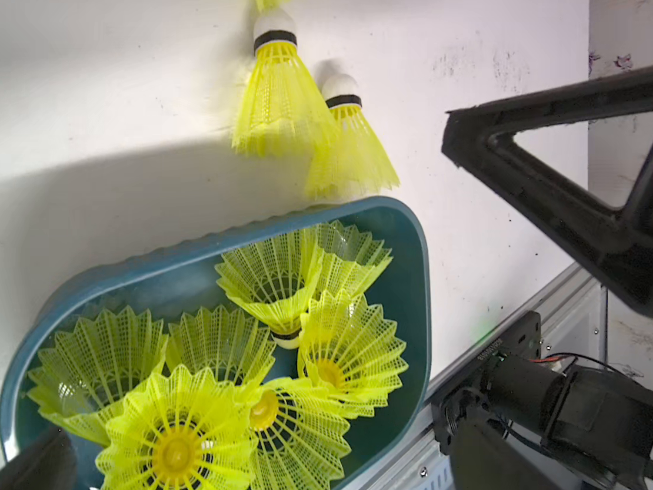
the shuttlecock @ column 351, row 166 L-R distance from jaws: Right 0.053 m.
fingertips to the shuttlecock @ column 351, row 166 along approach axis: 0.175 m.
